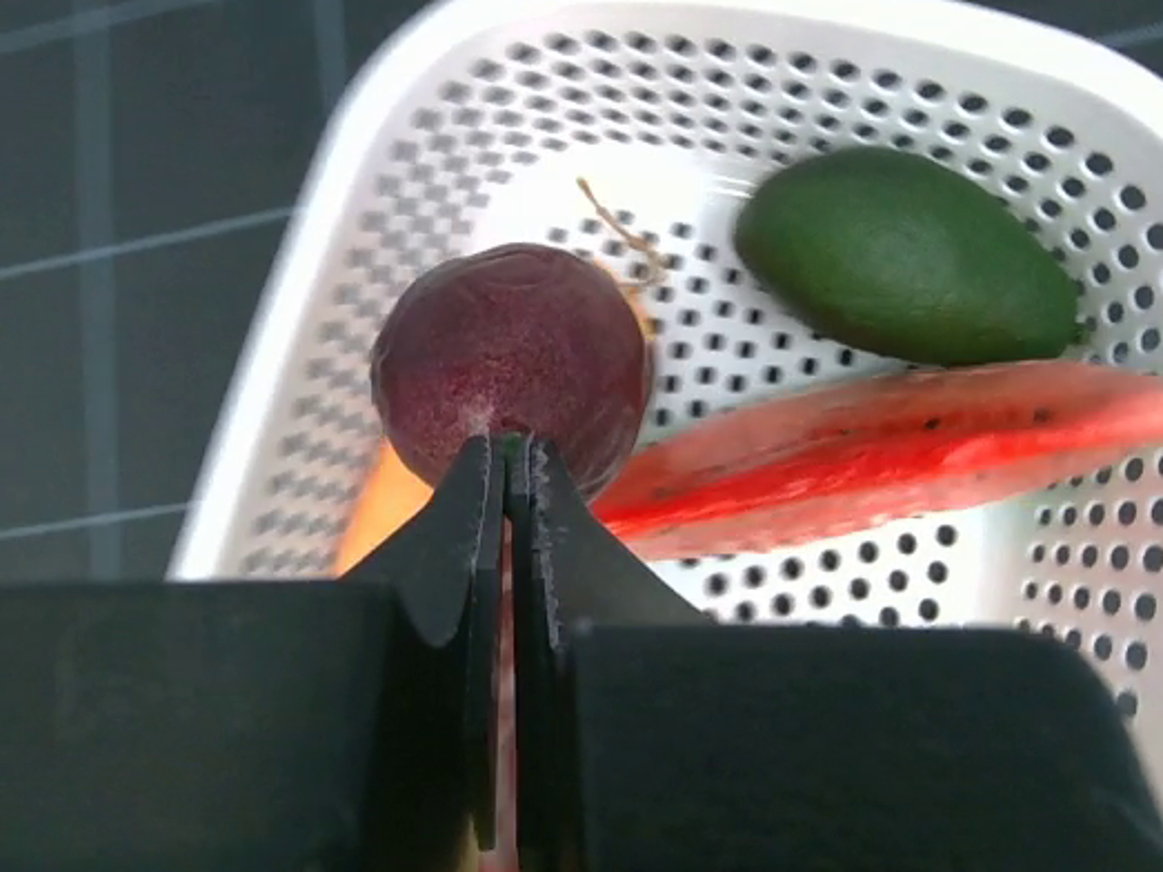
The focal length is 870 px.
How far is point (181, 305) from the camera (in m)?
0.34
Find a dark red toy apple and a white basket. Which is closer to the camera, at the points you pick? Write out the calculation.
Dark red toy apple: at (514, 337), depth ≈ 16.3 cm
White basket: at (659, 78), depth ≈ 26.6 cm
Compare the depths: 16.3 < 26.6
Closer: dark red toy apple
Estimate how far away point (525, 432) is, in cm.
15.1
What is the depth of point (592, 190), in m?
0.31
